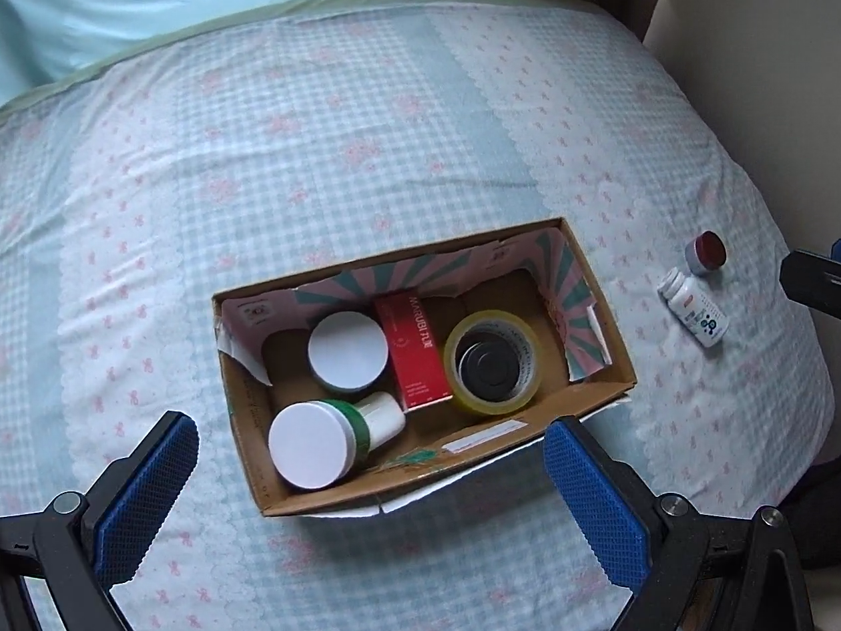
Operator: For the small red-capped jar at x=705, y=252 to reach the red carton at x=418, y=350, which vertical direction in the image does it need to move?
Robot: down
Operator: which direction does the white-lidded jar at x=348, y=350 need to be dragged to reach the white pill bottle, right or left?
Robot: right
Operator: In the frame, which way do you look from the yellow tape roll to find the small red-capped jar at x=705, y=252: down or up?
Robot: up
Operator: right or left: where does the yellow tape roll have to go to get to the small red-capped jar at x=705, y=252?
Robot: right
